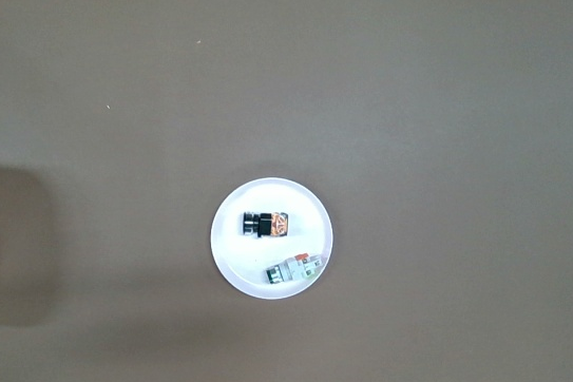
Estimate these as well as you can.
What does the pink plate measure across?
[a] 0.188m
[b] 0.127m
[a]

